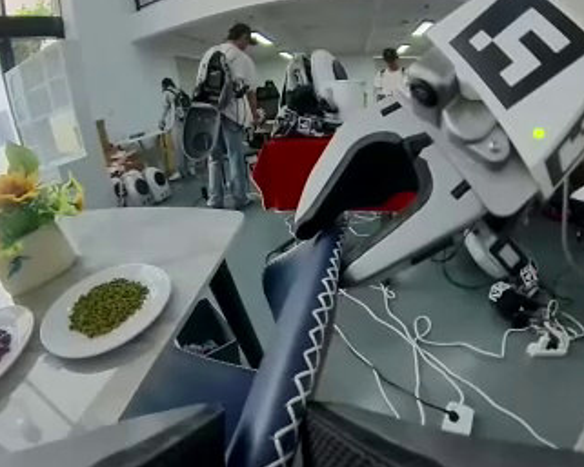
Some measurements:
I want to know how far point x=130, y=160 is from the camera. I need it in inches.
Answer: about 126.0 inches
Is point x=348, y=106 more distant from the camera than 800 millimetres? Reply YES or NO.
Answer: YES
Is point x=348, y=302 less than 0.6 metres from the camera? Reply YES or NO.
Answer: NO
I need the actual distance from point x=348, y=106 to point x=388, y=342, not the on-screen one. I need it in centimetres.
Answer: about 103.3 centimetres
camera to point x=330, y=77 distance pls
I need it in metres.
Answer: about 1.232 metres
